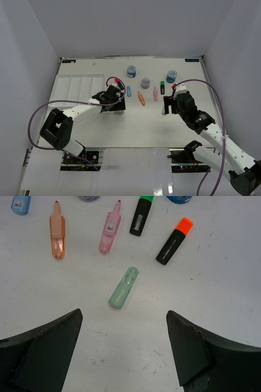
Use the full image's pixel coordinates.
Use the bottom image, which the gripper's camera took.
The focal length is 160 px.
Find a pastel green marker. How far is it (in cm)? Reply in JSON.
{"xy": [123, 288], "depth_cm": 29.8}
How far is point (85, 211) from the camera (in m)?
0.322
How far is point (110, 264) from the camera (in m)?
0.314
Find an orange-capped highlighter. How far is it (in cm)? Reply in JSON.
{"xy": [173, 241], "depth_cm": 31.4}
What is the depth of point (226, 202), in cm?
34.9
